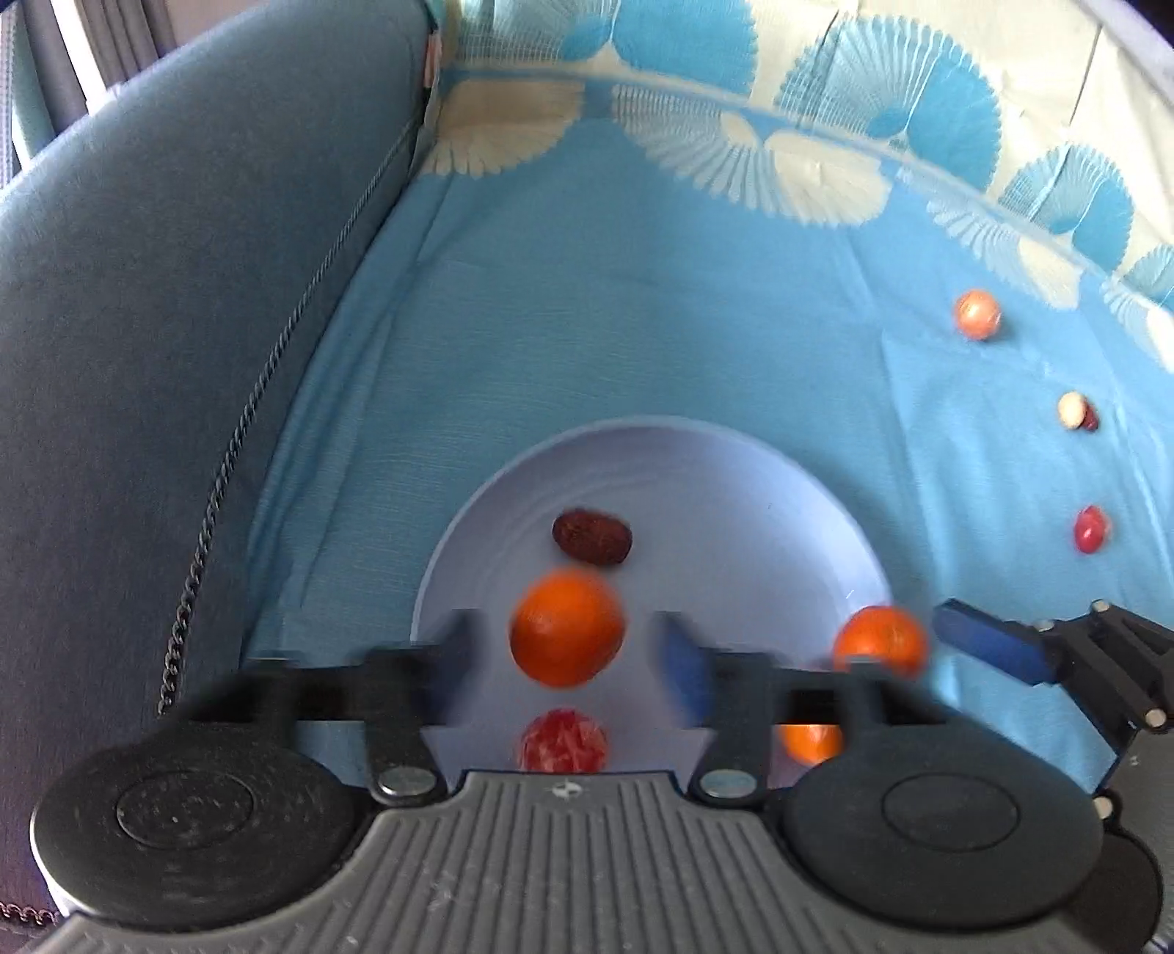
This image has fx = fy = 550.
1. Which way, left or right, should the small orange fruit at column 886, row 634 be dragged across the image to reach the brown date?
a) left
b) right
a) left
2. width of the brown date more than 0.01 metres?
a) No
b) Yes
b) Yes
